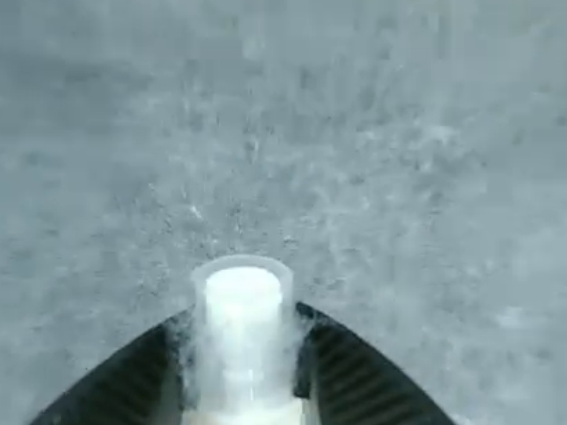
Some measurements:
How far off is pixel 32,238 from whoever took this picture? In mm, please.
229 millimetres
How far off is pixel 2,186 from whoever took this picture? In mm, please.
226 millimetres
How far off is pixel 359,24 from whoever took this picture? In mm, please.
198 millimetres
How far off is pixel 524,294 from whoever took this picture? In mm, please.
210 millimetres
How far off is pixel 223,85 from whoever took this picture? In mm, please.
207 millimetres
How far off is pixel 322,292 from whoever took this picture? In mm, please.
219 millimetres
